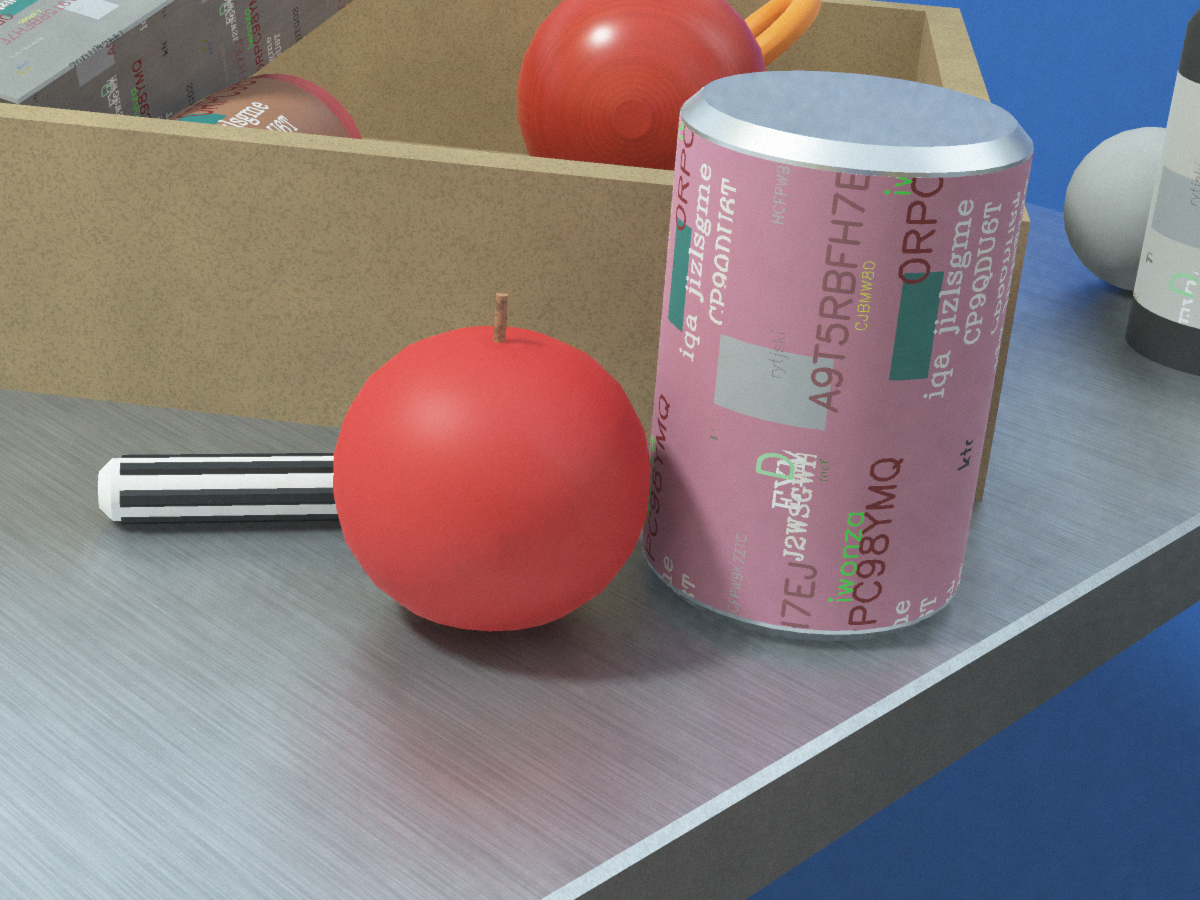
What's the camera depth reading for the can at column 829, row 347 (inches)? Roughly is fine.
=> 14 inches.
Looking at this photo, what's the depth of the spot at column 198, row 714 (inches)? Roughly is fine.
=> 14 inches.
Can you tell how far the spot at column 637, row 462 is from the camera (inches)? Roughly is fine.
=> 15 inches.
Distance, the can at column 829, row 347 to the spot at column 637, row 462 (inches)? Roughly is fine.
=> 2 inches.
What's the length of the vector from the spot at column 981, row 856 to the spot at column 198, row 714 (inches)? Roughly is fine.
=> 38 inches.
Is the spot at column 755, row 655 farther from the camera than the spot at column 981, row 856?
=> No.
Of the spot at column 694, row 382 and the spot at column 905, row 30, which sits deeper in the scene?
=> The spot at column 905, row 30.
